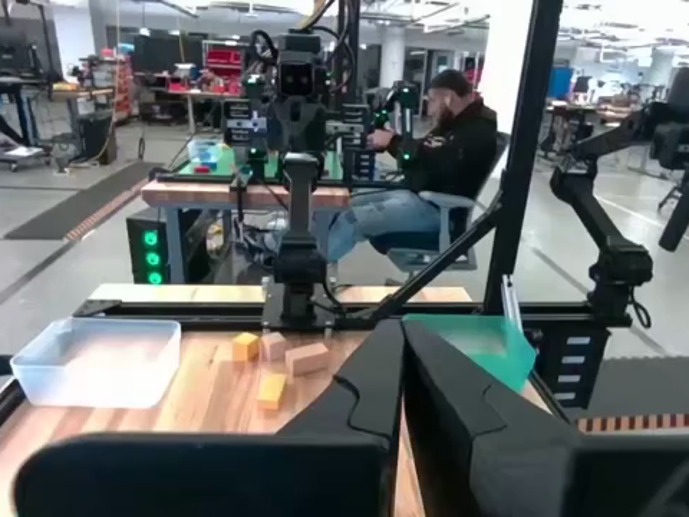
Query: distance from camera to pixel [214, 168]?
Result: 2.08 m.
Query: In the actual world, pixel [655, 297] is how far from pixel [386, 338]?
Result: 3.69 m.
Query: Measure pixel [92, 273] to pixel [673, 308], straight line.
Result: 3.81 m.
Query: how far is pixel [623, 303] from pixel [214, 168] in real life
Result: 1.71 m.
